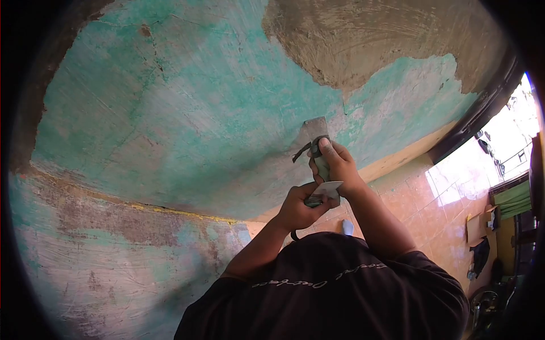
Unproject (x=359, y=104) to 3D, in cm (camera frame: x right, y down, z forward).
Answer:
(15.0, -13.0, 27.1)

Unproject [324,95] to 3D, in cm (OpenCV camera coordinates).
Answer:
(6.9, -11.7, 22.6)

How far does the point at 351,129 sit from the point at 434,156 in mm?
1503

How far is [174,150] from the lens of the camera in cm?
22.1

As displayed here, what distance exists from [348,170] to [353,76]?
0.150 metres

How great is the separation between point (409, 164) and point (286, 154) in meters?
1.416

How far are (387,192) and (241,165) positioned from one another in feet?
4.236

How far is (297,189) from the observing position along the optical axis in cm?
32.8

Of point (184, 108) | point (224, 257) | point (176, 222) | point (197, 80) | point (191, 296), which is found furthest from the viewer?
point (224, 257)

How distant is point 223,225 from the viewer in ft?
2.096

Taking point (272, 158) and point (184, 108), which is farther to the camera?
point (272, 158)

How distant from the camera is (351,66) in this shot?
0.589 feet

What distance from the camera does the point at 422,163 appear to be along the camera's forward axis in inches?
45.99

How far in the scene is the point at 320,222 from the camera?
4.186 ft

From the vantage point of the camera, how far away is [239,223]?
77.1 centimetres

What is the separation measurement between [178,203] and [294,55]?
0.408 metres

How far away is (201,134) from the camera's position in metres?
0.220

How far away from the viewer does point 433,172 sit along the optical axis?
1.102 meters

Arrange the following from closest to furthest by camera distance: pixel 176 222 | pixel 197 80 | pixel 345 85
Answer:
pixel 197 80
pixel 345 85
pixel 176 222

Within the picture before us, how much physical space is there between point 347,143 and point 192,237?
497 millimetres

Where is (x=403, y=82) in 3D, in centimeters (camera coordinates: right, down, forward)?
(24.6, -18.3, 23.6)

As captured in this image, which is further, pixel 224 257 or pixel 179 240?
pixel 224 257
